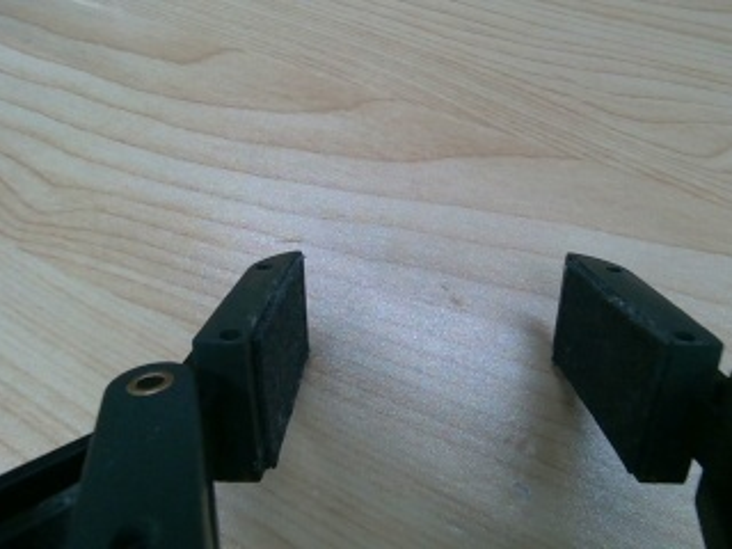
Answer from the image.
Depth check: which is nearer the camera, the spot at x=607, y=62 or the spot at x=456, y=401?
The spot at x=456, y=401.
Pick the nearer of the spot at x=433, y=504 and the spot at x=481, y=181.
The spot at x=433, y=504.
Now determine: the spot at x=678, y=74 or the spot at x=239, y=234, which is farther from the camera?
The spot at x=678, y=74.
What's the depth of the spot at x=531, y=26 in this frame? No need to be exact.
Approximately 16 cm.
